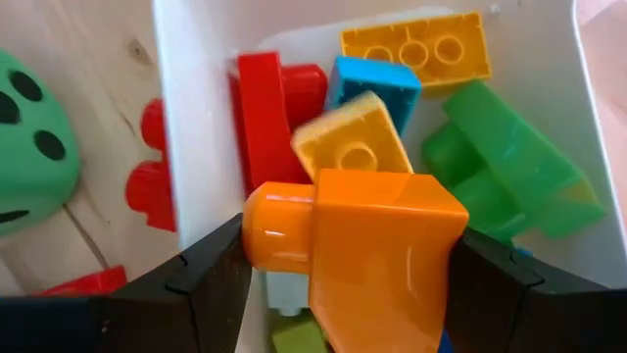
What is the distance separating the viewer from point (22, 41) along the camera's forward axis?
18.1cm

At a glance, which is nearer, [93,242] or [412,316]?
[412,316]

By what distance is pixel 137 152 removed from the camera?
0.17 m

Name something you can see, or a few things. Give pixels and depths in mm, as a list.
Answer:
- orange block (367, 259): 83 mm

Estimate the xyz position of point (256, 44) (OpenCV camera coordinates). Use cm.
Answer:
(-3.0, -7.2, 17.3)

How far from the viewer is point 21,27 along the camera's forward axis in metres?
0.18

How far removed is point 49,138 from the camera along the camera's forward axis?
153 millimetres

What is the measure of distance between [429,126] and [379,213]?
96 millimetres

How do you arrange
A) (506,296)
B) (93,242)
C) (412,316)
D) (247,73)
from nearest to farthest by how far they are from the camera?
(506,296) → (412,316) → (247,73) → (93,242)

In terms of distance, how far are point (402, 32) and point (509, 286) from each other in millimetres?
119

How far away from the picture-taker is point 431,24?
14.5 cm

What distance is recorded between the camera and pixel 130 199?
0.15 metres

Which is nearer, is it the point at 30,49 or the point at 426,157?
the point at 426,157

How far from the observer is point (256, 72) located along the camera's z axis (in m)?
0.13

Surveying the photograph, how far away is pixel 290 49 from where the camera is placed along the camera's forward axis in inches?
6.72

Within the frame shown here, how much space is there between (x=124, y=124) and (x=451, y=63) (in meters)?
0.17

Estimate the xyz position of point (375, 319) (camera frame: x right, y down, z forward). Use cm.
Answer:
(1.8, 4.0, 8.8)
